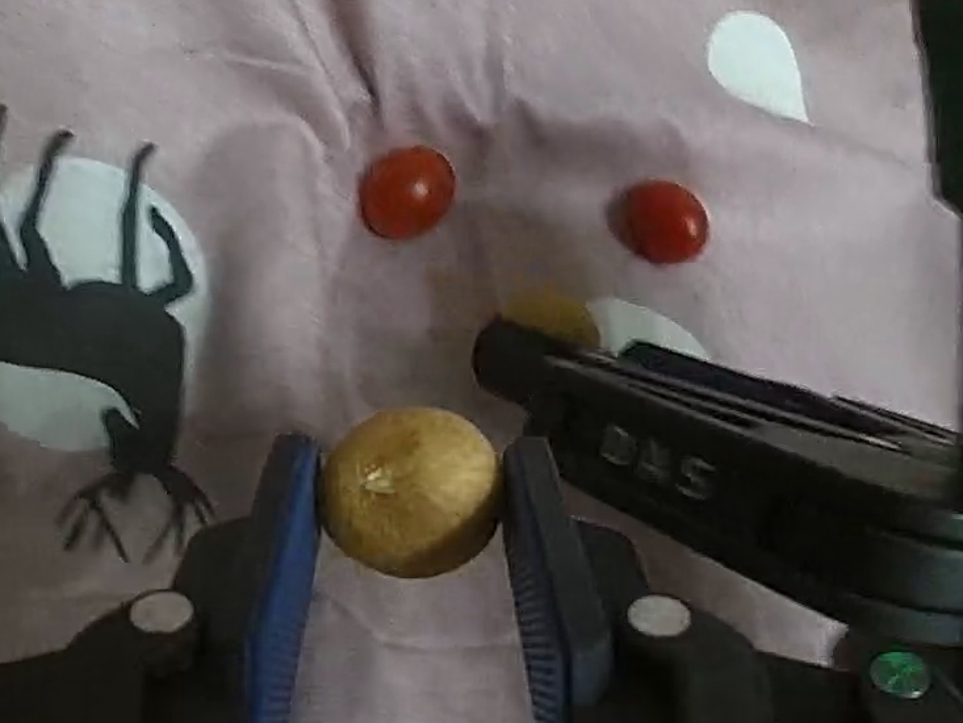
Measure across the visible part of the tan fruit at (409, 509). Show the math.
Actual span ≈ 2.5 cm
Edges: (409, 408), (409, 579)
Span in the image = 579 − 408 = 171 px
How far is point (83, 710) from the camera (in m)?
0.062
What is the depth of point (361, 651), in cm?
15.1
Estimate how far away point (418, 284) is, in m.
0.238
